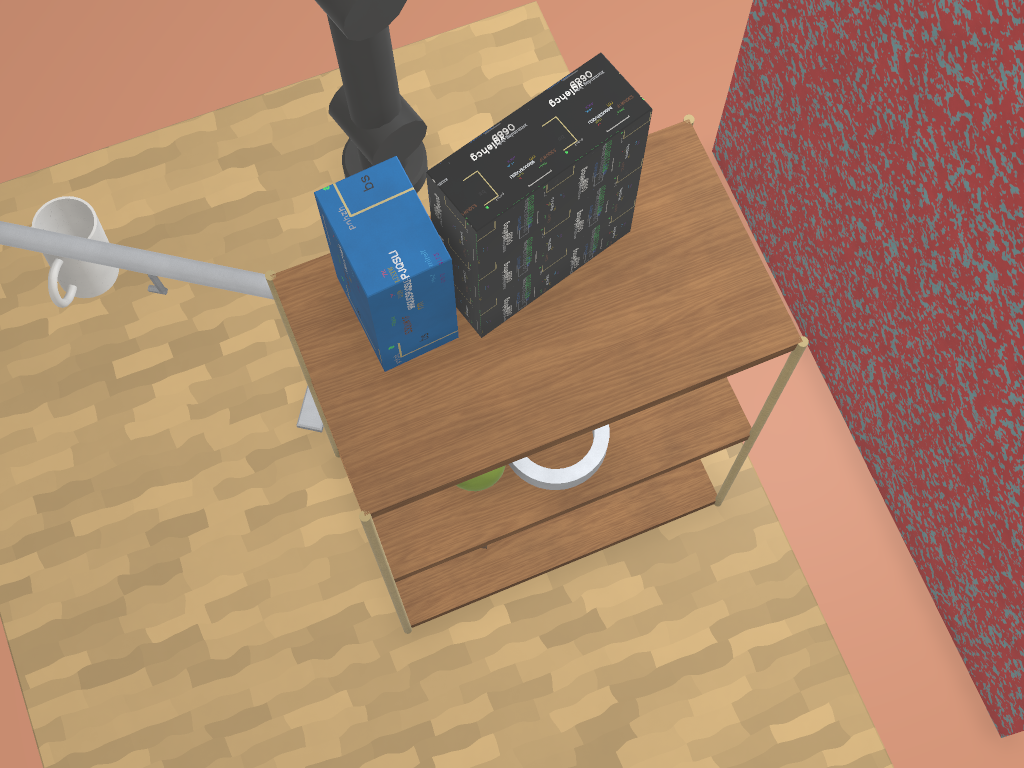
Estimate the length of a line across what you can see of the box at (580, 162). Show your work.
Physical span ≈ 18.3 cm
Edges: (451, 256), (651, 112)
Span in pixels = sqrt((651 - 451)^2 + (256 - 112)^2) = 246 px
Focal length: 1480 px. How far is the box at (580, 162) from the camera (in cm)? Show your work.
Depth = focal length * physical span / span in pixels = 1480 * 18.3 / 246 = 110.1 cm
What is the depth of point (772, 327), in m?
1.222
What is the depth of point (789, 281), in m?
2.472
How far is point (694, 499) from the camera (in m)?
1.700
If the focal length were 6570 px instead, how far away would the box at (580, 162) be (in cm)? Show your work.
Depth = focal length * physical span / span in pixels = 6570 * 18.3 / 246 = 488.7 cm
